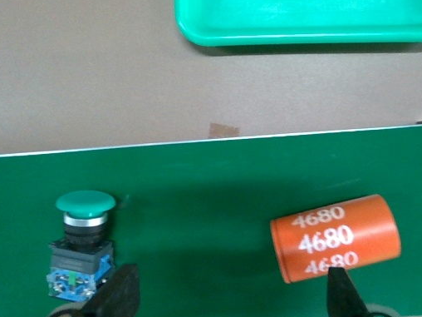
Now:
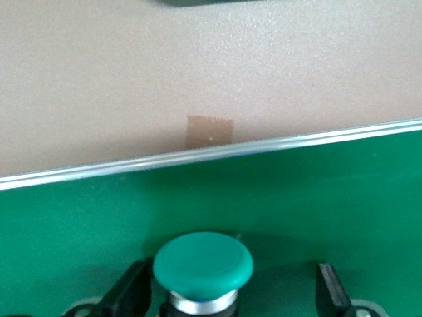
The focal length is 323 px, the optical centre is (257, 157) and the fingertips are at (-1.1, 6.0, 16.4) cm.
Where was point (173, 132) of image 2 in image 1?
[199, 133]
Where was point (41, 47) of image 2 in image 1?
[124, 75]
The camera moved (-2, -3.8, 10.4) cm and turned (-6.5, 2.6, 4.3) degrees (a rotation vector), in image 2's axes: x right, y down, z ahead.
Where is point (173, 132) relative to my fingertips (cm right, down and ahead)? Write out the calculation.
Same point in image 1: (199, 133)
Lens distortion: small
Without the rotation = (199, 133) rotated by (6.5, -2.6, -4.3) degrees = (180, 100)
Parallax in y = 100 - 132 = -32 px
Pixels from centre = 100 - 157 = -57 px
Depth = (focal length × move down - pixels from centre × move ahead) / parallax = (323 × (-3.8) - (-57) × 10.4) / (-32) = (-1227.4 - (-592.8)) / (-32) = -634.6 / (-32) = 19.8 cm
Right of the camera = (x - centre x) × depth / focal length = (173 - 257) × 19.8 / 323 = -5.1 cm
Down from the camera = (y - centre y) × depth / focal length = (132 - 157) × 19.8 / 323 = -1.5 cm
From the fingertips = (right, down, depth) - fingertips = (-5.1, -1.5, 19.8) - (-1.1, 6.0, 16.4) = (-4.0, -7.5, 3.4) cm
If I closed now, would that point be between the fingertips? no
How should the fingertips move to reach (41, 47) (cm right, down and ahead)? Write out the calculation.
Same point in image 1: (124, 75)
Lens distortion: small
Without the rotation = (124, 75) rotated by (6.5, -2.6, -4.3) degrees = (94, 44)
Parallax in x = 94 - 41 = 53 px
Pixels from centre = 94 - 257 = -163 px
Depth = (focal length × move right - pixels from centre × move ahead) / parallax = (323 × (-2) - (-163) × 10.4) / 53 = (-646 - (-1695.2)) / 53 = 1049.2 / 53 = 19.8 cm
Right of the camera ≈ -13.4 cm
Down from the camera ≈ -6.8 cm
From the fingertips = (right, down, depth) - fingertips = (-13.4, -6.8, 19.8) - (-1.1, 6.0, 16.4) = (-12.3, -12.8, 3.4) cm
If I closed now, would that point be between the fingertips? no
